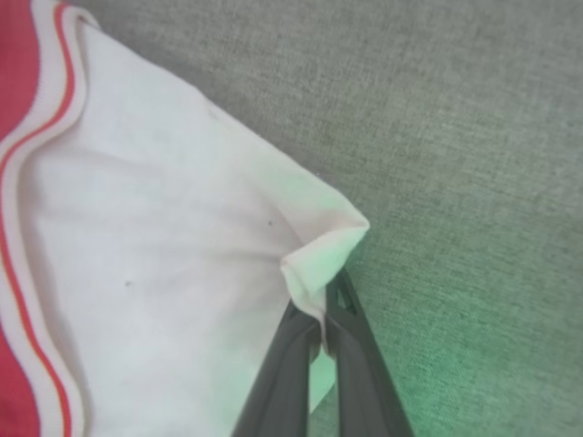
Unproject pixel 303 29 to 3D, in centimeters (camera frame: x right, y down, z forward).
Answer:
(0.4, -6.3, 9.9)

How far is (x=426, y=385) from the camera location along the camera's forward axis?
0.328 ft

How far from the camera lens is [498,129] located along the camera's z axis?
93mm

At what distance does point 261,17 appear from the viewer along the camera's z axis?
10.1 centimetres

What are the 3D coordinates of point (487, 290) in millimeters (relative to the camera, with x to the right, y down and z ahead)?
(66, 24, 96)

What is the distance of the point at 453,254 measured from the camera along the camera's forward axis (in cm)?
9.6

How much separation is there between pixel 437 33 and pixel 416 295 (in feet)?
0.288

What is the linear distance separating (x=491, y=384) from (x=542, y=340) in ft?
0.076

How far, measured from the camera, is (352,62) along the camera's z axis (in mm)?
98

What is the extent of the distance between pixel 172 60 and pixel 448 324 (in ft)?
0.422

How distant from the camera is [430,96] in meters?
0.095

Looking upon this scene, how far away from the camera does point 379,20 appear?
0.097m

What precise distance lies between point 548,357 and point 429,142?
8.5cm

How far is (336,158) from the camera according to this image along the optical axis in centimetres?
9.9

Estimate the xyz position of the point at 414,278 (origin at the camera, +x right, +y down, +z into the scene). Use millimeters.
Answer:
(41, 20, 98)

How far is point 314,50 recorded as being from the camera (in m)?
0.099

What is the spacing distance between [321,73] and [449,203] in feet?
0.199

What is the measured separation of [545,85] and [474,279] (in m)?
0.069
